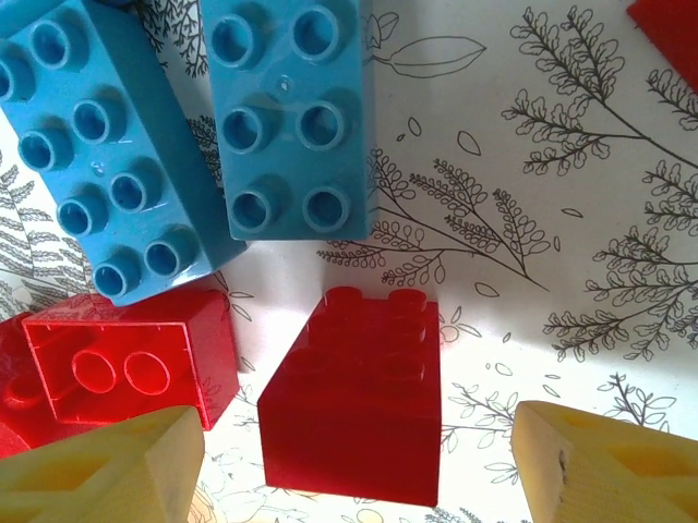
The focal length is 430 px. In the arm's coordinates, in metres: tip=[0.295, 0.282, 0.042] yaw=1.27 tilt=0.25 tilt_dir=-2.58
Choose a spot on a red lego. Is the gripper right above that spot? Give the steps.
Red lego: pixel (353, 409)
Going straight down, the gripper lands at: (357, 423)
Offset right in the image ~ 0.003 m
Offset up in the image ~ 0.015 m
Image right, in the arm's axes = (cos(yaw), sin(yaw)) = (cos(1.27), sin(1.27)) = (0.296, 0.955)
Image up, in the arm's axes = (-sin(yaw), cos(yaw)) = (-0.955, 0.296)
Move = offset right * image right + offset up * image up = 0.003 * (0.296, 0.955) + 0.015 * (-0.955, 0.296) = (-0.013, 0.007) m
Goal = tip + move = (0.295, 0.282) + (-0.013, 0.007) = (0.282, 0.289) m
Length of the move = sqrt((-0.013)**2 + 0.007**2) = 0.015 m
Lined up (within 0.02 m)? 0.015 < 0.02, so yes
